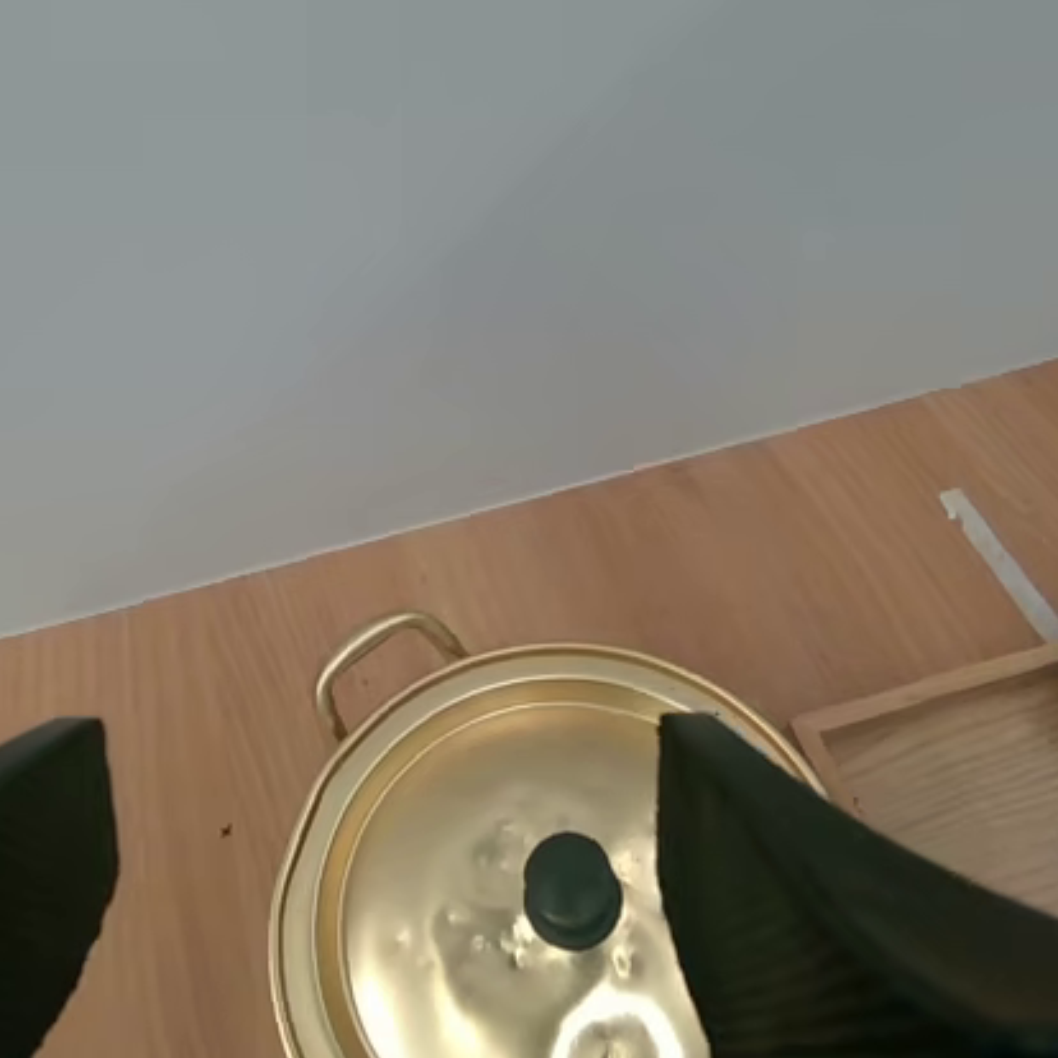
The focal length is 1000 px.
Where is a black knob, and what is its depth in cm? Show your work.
Location: (573, 885)
Edge pixels: (524, 907), (616, 876)
Size in pixels = √((616 − 524)² + (907 − 876)²) = 97 px
Physical size ≈ 2.6 cm
Depth = focal length × physical size ÷ size in pixels = 1000 × 2.6 ÷ 97 = 26.8 cm
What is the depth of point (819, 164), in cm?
36.7
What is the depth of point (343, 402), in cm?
39.3
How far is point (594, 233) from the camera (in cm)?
36.3
